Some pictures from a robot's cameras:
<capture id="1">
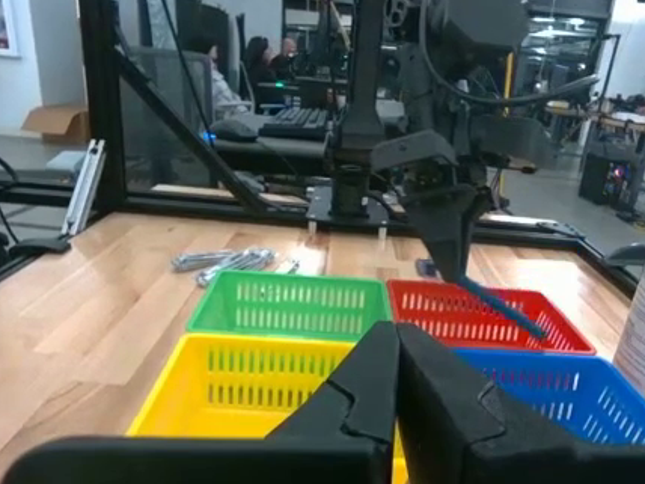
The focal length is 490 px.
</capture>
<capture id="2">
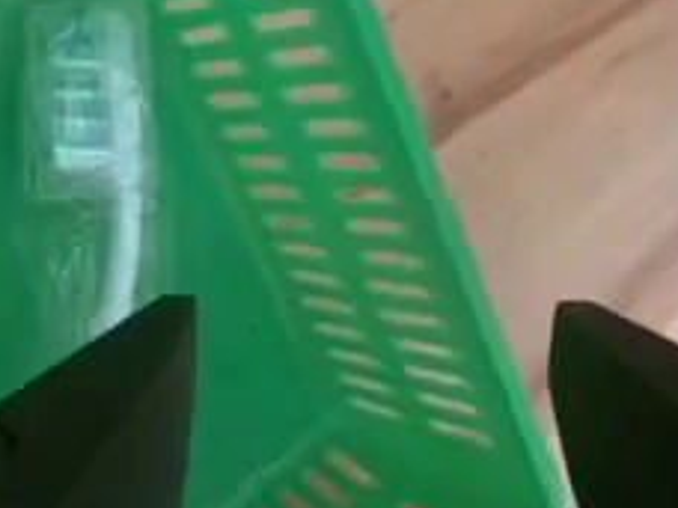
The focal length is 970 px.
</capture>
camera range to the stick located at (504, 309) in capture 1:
0.411 m
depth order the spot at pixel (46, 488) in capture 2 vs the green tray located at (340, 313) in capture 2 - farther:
the green tray located at (340, 313) in capture 2
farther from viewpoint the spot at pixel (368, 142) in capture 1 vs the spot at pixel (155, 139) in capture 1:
the spot at pixel (155, 139) in capture 1
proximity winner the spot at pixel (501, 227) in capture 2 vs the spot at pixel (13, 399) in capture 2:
the spot at pixel (13, 399) in capture 2
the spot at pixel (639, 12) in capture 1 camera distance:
4.041 m
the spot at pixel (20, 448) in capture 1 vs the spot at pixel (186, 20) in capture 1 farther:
the spot at pixel (186, 20) in capture 1
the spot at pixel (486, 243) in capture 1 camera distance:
0.754 m
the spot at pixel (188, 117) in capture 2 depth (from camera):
0.195 m
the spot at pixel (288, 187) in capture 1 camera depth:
1.022 m
